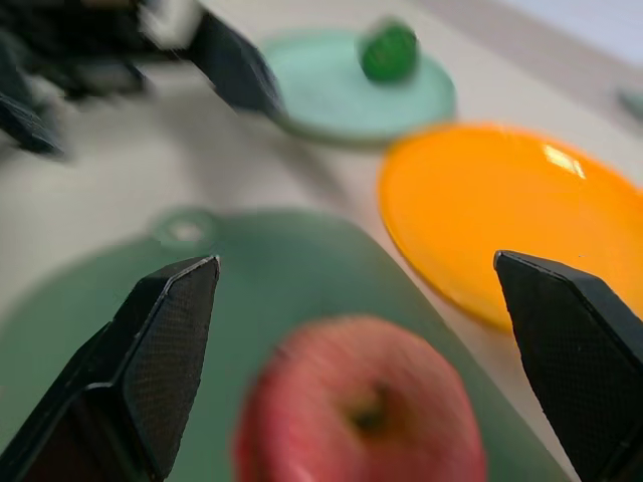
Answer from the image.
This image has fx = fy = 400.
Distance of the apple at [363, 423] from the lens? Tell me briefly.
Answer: Roughly 11.0cm.
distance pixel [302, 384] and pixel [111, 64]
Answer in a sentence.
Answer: My estimate is 16.1cm.
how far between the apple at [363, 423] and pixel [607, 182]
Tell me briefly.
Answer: Estimated: 28.8cm.
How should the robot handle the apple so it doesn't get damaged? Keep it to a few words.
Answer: Grip gently around its sides to avoid bruising
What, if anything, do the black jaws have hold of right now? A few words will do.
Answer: Nothing, the jaws are open
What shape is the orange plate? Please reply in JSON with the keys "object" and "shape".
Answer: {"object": "orange plate", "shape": "round"}
